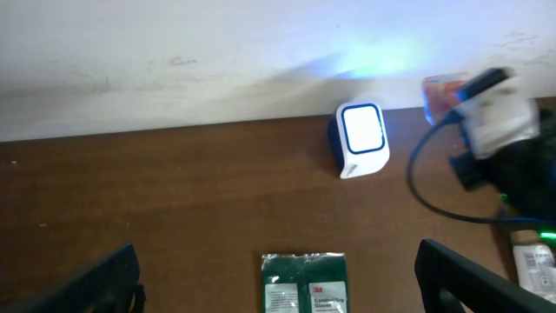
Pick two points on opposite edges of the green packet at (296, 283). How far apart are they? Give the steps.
Actual size ≈ 13.8 cm
Endpoints: (262, 283), (347, 283)
Size in pixels = 347 - 262 = 85 px
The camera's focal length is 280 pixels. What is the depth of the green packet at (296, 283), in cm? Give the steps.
Distance from the camera = focal length × actual size / size in pixels = 280 × 13.8 / 85 = 45.5 cm
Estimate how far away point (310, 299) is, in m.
0.442
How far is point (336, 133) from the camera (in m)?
0.507
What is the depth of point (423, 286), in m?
0.091
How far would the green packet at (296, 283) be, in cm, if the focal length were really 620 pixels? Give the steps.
Distance from the camera = focal length × actual size / size in pixels = 620 × 13.8 / 85 = 100.7 cm
